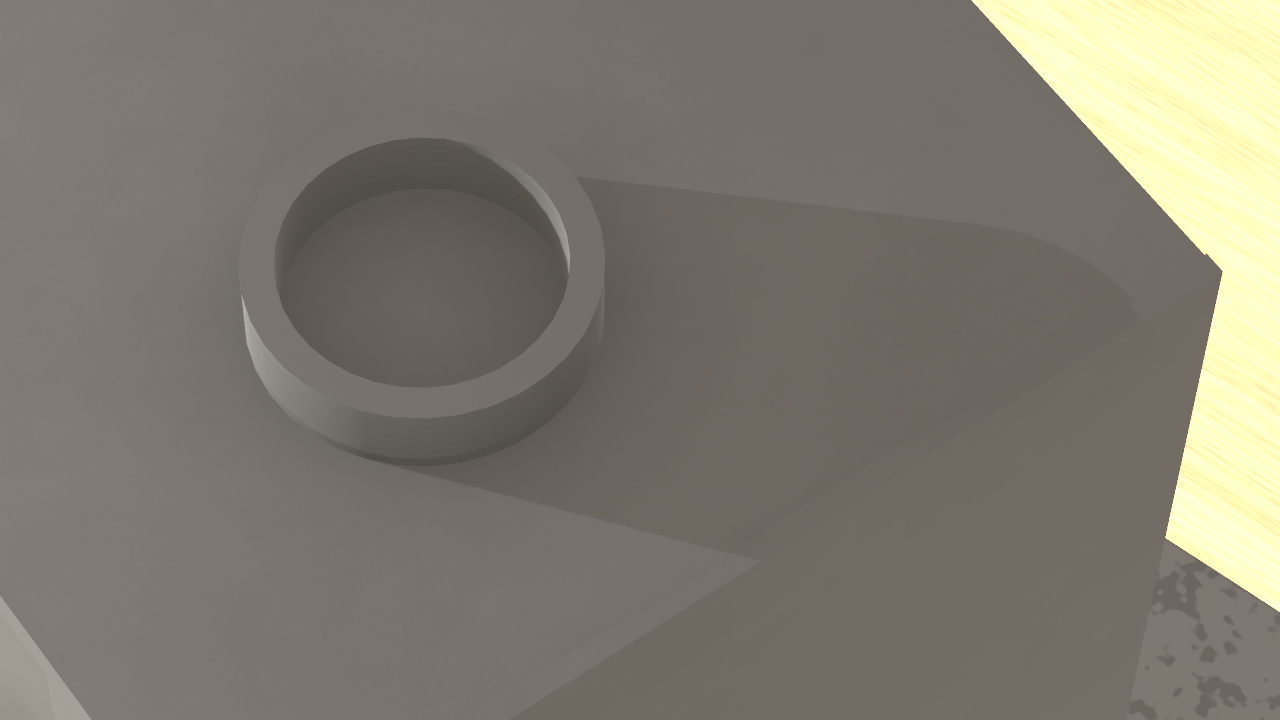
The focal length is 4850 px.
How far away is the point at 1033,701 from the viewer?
143.0cm

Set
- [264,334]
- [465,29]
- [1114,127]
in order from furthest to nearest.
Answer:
[1114,127]
[465,29]
[264,334]

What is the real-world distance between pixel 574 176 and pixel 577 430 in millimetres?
67

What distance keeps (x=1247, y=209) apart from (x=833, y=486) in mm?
1236

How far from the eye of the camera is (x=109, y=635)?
1214mm

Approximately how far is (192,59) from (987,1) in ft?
4.080

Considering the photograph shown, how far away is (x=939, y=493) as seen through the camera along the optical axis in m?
1.266

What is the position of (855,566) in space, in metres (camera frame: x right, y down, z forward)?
(0.056, 0.054, 1.268)

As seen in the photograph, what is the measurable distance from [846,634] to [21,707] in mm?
220

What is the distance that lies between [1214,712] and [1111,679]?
122 mm

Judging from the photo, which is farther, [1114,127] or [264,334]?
[1114,127]

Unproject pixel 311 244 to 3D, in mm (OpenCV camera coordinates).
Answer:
(-86, -30, 1275)

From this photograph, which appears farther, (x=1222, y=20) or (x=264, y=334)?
(x=1222, y=20)

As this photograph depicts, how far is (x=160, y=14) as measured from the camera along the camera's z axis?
1.312 m

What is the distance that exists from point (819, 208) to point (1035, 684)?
0.671 feet

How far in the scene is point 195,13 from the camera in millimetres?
1313

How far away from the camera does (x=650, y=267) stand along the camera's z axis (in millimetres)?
1272

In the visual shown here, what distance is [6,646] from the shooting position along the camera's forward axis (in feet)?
4.094

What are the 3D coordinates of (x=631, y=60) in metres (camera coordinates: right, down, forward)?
(-0.002, -0.081, 1.307)

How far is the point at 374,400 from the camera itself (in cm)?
122.2

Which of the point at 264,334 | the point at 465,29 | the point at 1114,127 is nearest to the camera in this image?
the point at 264,334

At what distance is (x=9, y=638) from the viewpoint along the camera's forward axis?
4.064ft

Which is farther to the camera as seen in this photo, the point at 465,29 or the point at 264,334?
the point at 465,29
